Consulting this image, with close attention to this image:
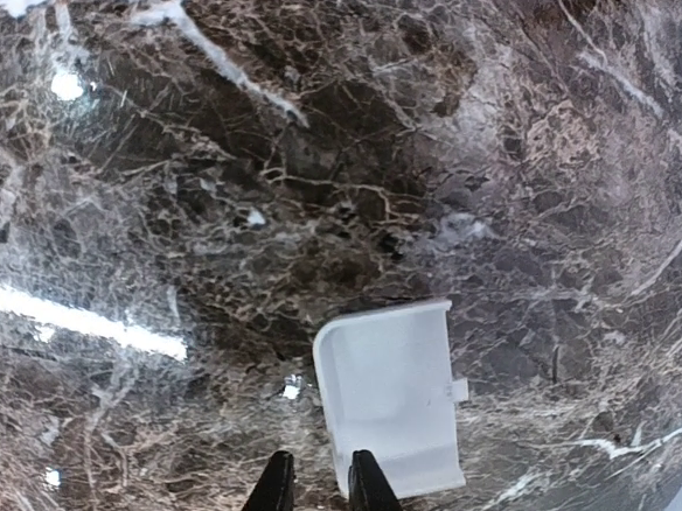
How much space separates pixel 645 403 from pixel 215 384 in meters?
0.20

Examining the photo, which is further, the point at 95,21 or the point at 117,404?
the point at 117,404

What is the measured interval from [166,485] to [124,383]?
0.146 feet

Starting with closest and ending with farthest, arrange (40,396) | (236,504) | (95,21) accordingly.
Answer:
(95,21), (40,396), (236,504)

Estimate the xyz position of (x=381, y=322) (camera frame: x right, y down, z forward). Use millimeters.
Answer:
(11, 19, 110)

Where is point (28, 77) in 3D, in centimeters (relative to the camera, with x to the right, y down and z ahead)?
(-8.1, -4.7, 7.5)

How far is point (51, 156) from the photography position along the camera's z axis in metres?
0.08

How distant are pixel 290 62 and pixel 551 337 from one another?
0.12 m

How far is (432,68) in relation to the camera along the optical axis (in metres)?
0.09

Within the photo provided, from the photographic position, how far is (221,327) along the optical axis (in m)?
0.10

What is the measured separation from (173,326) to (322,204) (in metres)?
0.05

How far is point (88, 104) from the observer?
8.1 cm

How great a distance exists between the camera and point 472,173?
10.3cm

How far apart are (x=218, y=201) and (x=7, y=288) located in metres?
0.07

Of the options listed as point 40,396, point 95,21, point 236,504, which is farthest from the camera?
point 236,504

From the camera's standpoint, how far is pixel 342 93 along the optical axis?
0.09 metres

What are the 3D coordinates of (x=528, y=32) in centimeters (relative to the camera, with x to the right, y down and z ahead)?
(5.5, -6.5, 9.5)

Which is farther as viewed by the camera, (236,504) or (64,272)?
(236,504)

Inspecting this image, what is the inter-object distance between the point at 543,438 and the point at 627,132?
0.397 feet

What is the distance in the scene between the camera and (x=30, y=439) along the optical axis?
10.1cm

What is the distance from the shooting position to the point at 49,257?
8.8cm

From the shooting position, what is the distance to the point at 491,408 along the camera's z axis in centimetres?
12.7

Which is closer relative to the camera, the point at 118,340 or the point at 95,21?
the point at 95,21
